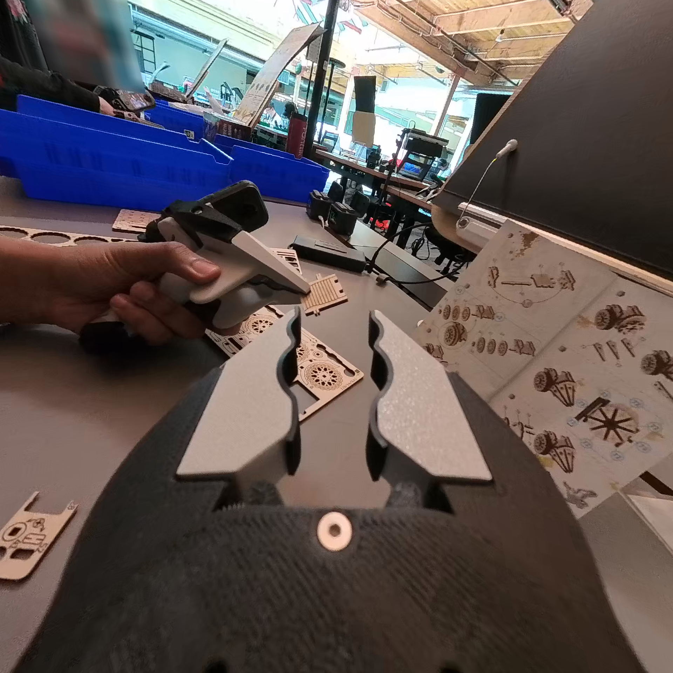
Between point column 559, row 429 and the small wooden offcut at pixel column 29, row 535, the one that comes first in depth is the small wooden offcut at pixel column 29, row 535.
Of the two, point column 246, row 661 and point column 567, row 386, the farther is point column 567, row 386.
The actual distance between the small wooden offcut at pixel column 29, row 535 and the panel at pixel column 327, row 293 is close to one hundred eighty-two millimetres.
Between the panel at pixel column 327, row 293 and point column 52, row 89, the one more in the foreground is the panel at pixel column 327, row 293.
The estimated depth of point column 654, row 273 from the camera is two hundred two millimetres.
The Euclidean distance from point column 567, row 386 to point column 76, row 137 measures six hundred eighteen millimetres.
Looking through the camera, point column 76, row 137 is about three hundred seventy-five millimetres away.
Going straight from point column 559, row 429 to point column 52, row 89 covers one thousand two hundred thirty-six millimetres.
